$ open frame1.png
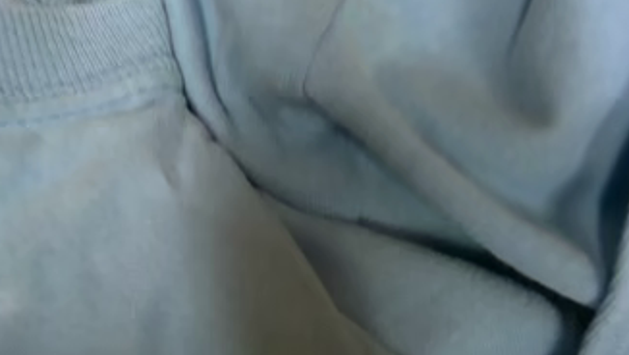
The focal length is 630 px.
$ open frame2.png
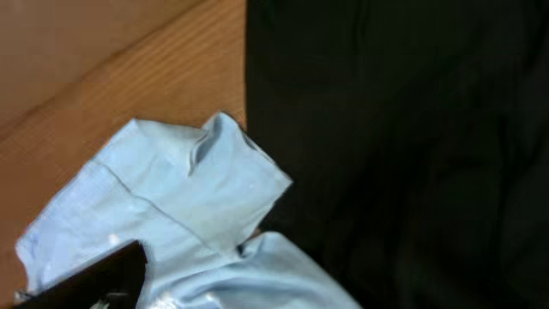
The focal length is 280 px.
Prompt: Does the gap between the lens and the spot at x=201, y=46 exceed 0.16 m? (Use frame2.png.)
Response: Yes.

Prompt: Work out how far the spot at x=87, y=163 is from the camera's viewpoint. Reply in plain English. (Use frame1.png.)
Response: The camera is separated from the spot at x=87, y=163 by 0.11 m.

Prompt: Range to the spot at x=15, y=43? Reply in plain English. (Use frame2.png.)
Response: The distance from the camera to the spot at x=15, y=43 is 0.25 m.

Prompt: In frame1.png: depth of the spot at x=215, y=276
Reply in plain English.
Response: The spot at x=215, y=276 sits 0.10 m from the camera.

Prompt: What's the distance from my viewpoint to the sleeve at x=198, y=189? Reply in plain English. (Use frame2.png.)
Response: The camera sees the sleeve at x=198, y=189 at a depth of 0.30 m.

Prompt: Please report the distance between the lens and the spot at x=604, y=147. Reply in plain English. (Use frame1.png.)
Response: The depth at the spot at x=604, y=147 is 0.12 m.

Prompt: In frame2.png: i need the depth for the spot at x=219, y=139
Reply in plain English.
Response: In camera coordinates, the spot at x=219, y=139 has a depth of 0.30 m.

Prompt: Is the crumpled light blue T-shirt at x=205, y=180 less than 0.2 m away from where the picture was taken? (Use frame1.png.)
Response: Yes.

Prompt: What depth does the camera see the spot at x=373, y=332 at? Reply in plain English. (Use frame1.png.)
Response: From the lens, the spot at x=373, y=332 is about 0.12 m away.

